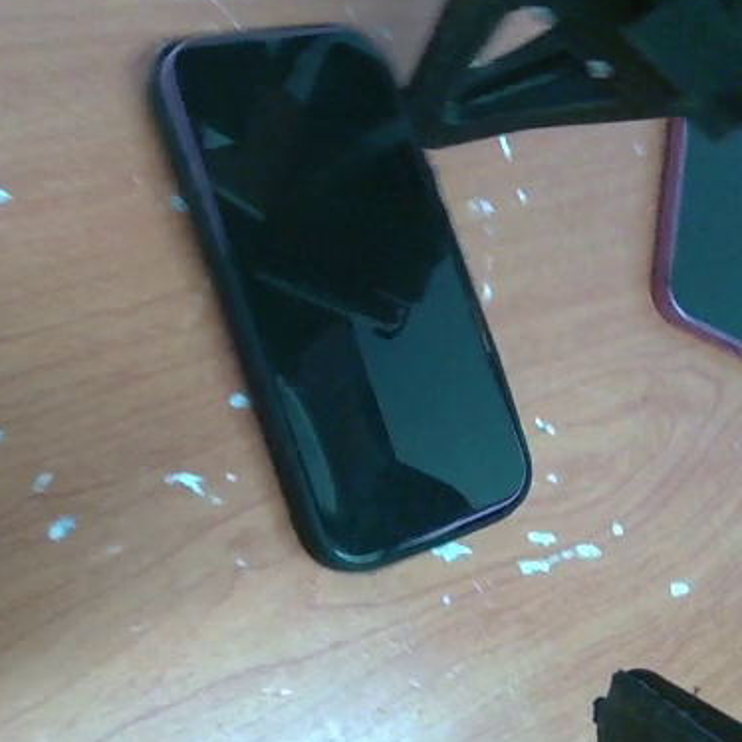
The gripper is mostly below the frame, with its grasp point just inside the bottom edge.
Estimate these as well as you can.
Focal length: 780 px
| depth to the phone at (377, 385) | 215mm |
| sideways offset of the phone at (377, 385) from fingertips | right 30mm |
